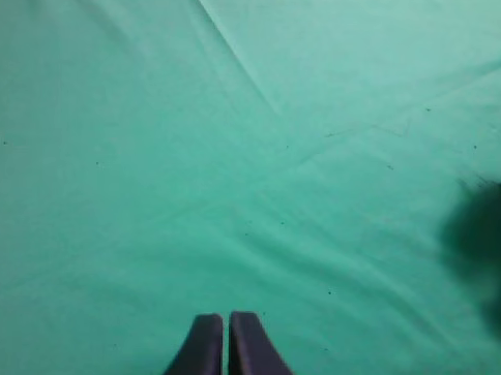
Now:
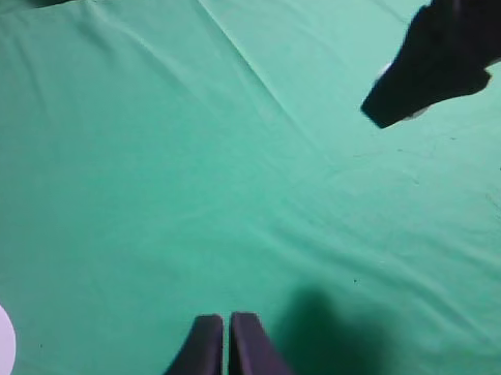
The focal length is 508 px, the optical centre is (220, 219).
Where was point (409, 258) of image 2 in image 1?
[383, 262]
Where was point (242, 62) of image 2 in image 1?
[196, 4]
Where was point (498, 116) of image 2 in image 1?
[474, 78]
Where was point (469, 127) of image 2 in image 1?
[445, 94]
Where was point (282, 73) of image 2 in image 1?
[243, 21]
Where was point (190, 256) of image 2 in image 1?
[153, 276]
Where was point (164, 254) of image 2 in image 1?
[122, 276]
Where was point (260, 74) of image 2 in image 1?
[217, 23]
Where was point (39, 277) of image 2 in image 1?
out of view
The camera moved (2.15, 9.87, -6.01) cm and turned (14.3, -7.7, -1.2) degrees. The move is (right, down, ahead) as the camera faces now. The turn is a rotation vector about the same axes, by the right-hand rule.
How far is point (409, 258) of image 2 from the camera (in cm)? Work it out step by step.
Same point in image 1: (383, 262)
Lens distortion: small
With the camera's turn undone = (383, 262) rotated by (-14.3, 7.7, 1.2) degrees = (472, 407)
Parallax in y = 407 - 258 = 149 px
Pixels from centre = 407 - 219 = 188 px
Depth = (focal length * move down - pixels from centre * move ahead) / parallax = (508 * 9.87 - 188 * (-6.01)) / 149 = (5013.96 - (-1129.88)) / 149 = 6143.84 / 149 = 41.2 cm
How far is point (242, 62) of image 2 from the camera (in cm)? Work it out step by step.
Same point in image 1: (196, 4)
Lens distortion: small
With the camera's turn undone = (196, 4) rotated by (-14.3, 7.7, 1.2) degrees = (267, 142)
Parallax in y = 142 - 62 = 80 px
Pixels from centre = 142 - 219 = -77 px
Depth = (focal length * move down - pixels from centre * move ahead) / parallax = (508 * 9.87 - (-77) * (-6.01)) / 80 = (5013.96 - 462.77) / 80 = 4551.19 / 80 = 56.9 cm
